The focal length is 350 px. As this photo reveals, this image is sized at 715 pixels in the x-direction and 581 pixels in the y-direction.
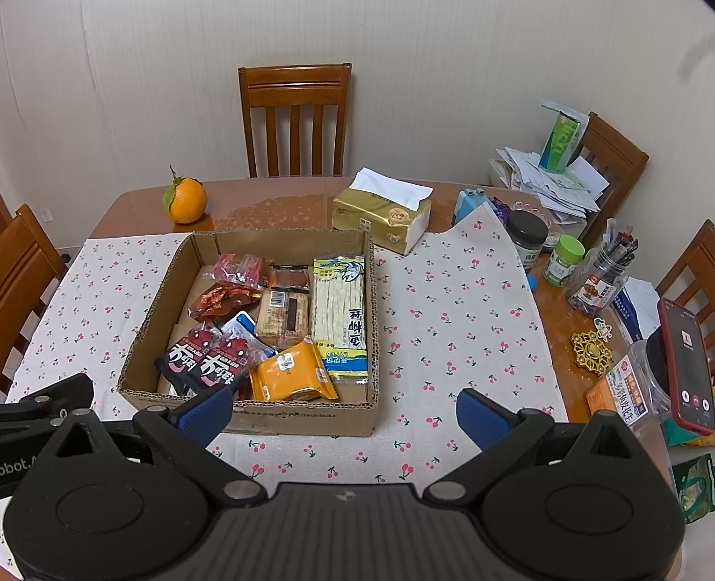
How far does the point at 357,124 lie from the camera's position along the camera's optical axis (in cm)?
121.1

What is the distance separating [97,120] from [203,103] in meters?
0.510

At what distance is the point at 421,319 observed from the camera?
0.449 meters

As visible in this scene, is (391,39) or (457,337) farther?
(391,39)

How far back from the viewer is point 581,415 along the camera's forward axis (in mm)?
357

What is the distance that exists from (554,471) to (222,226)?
599 mm

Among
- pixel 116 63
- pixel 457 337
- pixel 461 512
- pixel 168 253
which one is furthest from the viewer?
pixel 116 63

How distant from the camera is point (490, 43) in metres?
0.959

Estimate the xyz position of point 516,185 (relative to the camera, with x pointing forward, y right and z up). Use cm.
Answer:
(103.7, 52.7, 35.3)

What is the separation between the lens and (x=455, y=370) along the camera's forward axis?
0.399 meters

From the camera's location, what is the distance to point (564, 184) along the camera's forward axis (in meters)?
1.025

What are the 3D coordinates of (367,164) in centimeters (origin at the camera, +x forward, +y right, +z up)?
(134.0, 4.3, 50.8)

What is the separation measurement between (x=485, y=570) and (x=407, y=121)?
136.9cm

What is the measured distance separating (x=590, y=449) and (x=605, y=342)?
501 millimetres

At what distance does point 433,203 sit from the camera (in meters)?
0.639

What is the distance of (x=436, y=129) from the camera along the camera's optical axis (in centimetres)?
123.1

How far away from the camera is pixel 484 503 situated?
0.050 m

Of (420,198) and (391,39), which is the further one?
(391,39)

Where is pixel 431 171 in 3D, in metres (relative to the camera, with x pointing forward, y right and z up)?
(1.373, 0.310, 0.498)

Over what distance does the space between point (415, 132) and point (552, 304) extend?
98.6 centimetres

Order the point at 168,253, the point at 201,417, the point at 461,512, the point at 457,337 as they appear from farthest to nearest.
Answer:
1. the point at 168,253
2. the point at 457,337
3. the point at 201,417
4. the point at 461,512

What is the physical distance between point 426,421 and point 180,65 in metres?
1.345

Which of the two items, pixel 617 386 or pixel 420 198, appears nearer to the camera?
pixel 617 386
